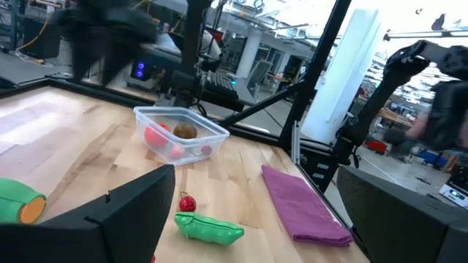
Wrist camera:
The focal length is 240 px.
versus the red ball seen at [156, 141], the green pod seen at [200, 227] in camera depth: closer
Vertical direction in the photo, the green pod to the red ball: up.
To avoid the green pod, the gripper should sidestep right.
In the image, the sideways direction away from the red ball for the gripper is right.
